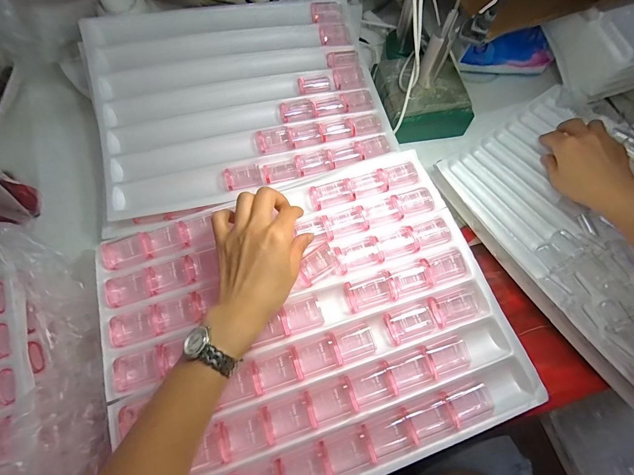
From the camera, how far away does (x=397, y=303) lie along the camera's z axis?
33.6 centimetres

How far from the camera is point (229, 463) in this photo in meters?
0.277

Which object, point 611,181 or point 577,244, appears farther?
point 577,244

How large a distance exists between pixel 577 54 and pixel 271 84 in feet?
1.535

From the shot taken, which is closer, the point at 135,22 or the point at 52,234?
the point at 52,234

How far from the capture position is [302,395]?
0.301 m

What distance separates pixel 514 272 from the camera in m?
0.387

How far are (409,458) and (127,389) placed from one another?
0.268 meters

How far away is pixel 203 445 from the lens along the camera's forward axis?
0.906ft

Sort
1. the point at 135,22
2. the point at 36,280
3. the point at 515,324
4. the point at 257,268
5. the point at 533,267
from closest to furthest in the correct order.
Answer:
the point at 257,268, the point at 36,280, the point at 533,267, the point at 515,324, the point at 135,22

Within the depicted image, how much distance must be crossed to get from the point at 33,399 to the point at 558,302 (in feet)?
1.753

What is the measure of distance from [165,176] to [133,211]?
0.255 feet

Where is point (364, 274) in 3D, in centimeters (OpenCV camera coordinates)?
(5.1, 3.9, 34.3)

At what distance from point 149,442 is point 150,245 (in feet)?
0.665

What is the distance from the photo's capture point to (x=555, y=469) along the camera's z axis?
2.072 feet

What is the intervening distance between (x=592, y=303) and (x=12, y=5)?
87.4 cm

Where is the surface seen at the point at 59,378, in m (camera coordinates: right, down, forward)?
(-0.246, 0.135, 0.304)

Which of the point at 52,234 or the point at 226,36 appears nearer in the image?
the point at 52,234

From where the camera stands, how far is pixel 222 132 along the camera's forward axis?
534 mm

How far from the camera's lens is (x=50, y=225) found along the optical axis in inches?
17.06

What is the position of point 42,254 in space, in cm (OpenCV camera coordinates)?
(-27.2, 1.7, 31.4)

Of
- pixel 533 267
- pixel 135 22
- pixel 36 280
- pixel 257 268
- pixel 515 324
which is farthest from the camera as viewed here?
pixel 135 22

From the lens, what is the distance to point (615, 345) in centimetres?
34.1
